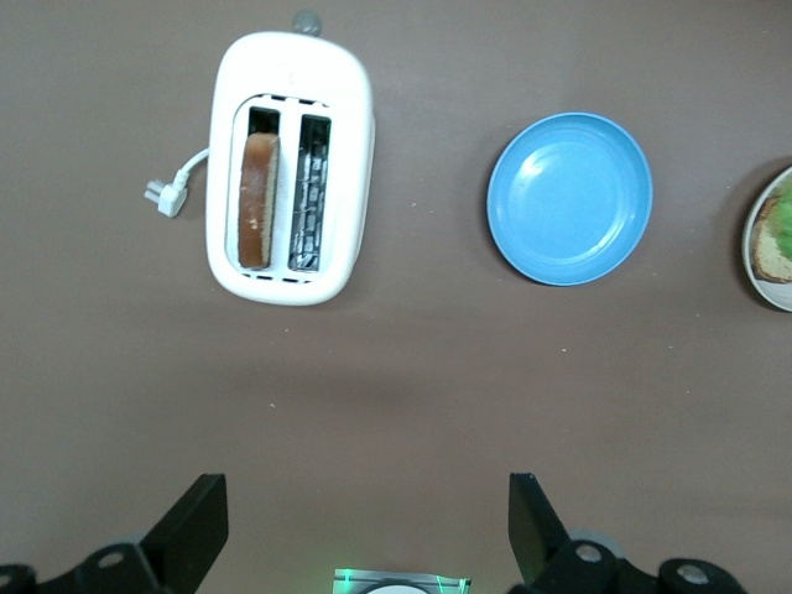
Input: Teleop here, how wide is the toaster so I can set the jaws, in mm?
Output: 130mm
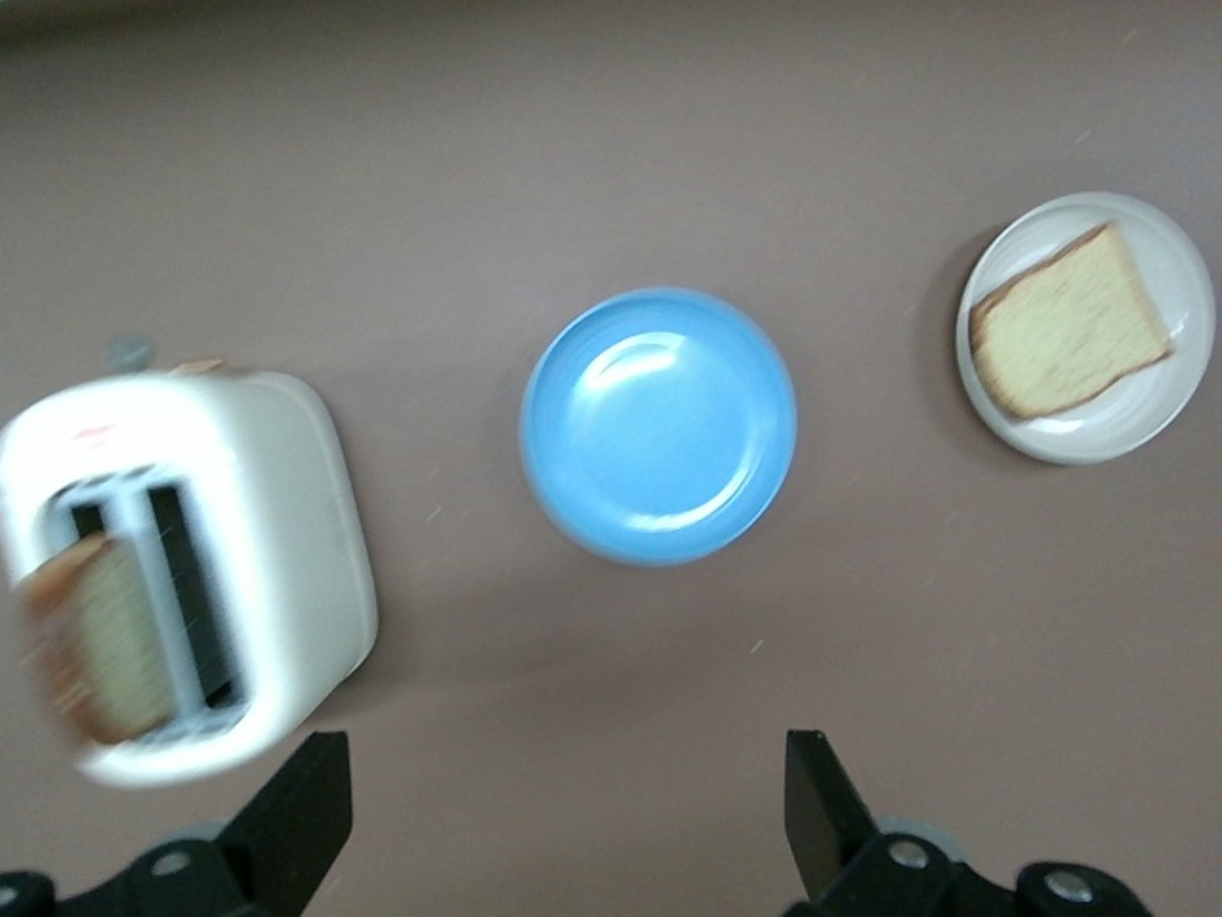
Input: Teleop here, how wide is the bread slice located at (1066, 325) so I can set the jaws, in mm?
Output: 148mm
